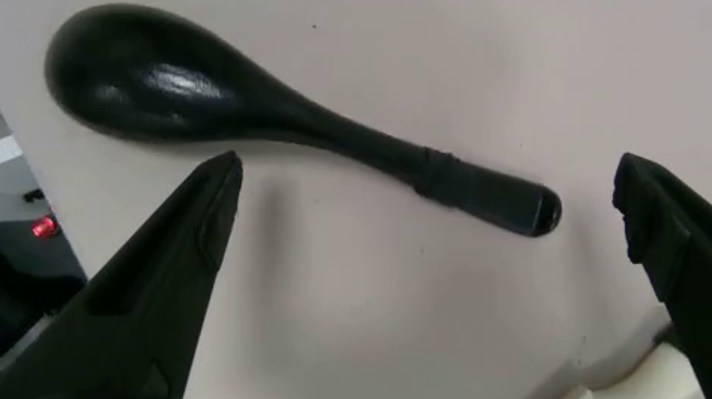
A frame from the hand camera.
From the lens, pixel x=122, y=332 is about 7 centimetres away.
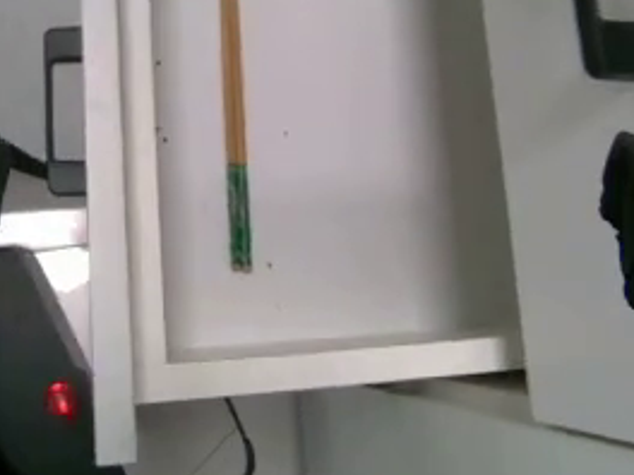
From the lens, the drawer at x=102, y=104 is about 34 centimetres away.
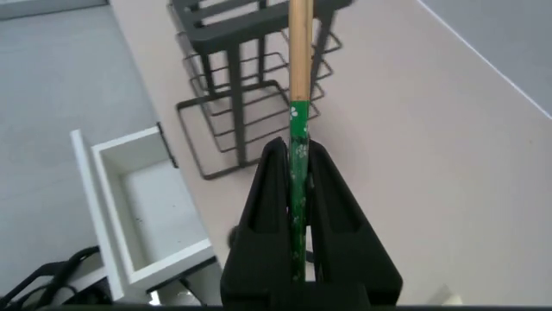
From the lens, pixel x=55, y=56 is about 123 centimetres away.
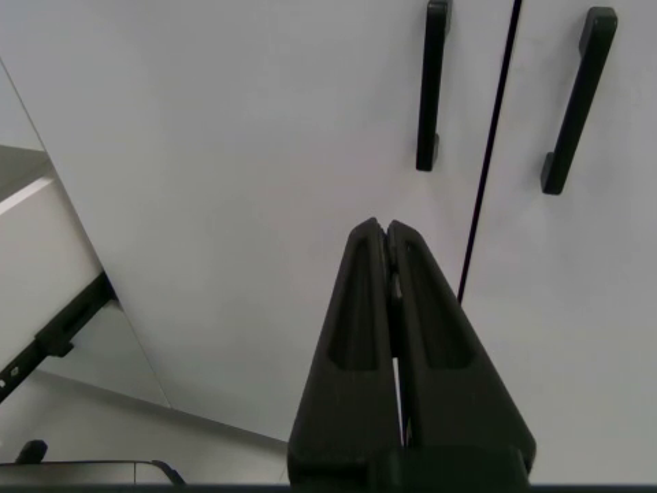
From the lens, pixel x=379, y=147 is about 31 centimetres away.
